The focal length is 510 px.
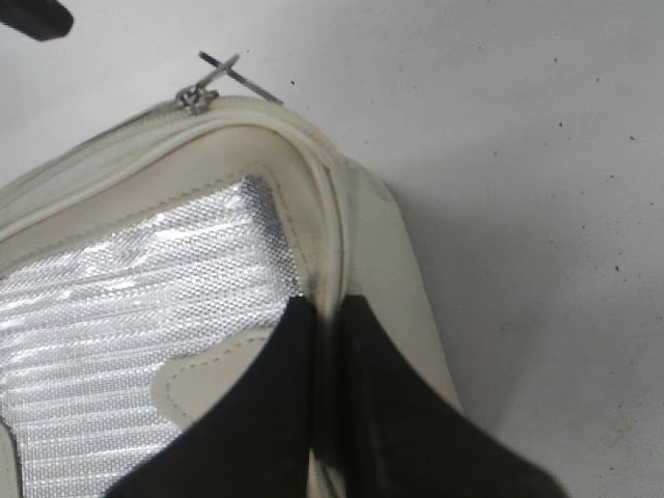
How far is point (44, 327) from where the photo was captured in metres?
0.168

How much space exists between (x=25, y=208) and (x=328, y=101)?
149 mm

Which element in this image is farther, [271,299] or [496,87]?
[496,87]

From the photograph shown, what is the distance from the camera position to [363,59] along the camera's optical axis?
0.259 meters

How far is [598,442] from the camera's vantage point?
0.731ft

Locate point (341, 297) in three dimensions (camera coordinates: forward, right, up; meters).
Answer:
(0.116, 0.002, -0.015)

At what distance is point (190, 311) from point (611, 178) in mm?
186

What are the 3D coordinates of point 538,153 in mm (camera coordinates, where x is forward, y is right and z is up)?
(234, 94, 35)

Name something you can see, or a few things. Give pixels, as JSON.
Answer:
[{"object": "zipper track", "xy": [330, 208]}]

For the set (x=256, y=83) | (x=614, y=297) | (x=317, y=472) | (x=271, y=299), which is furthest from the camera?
(x=256, y=83)

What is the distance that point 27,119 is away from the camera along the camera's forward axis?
318mm

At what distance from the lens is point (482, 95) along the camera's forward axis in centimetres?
24.2

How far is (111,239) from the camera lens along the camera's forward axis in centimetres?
15.9

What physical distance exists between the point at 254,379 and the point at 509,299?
17.9 cm

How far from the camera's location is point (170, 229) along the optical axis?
0.154 m

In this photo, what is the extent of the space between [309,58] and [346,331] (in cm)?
20.2

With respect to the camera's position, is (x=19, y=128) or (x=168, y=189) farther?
(x=19, y=128)

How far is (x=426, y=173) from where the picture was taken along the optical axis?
248 millimetres
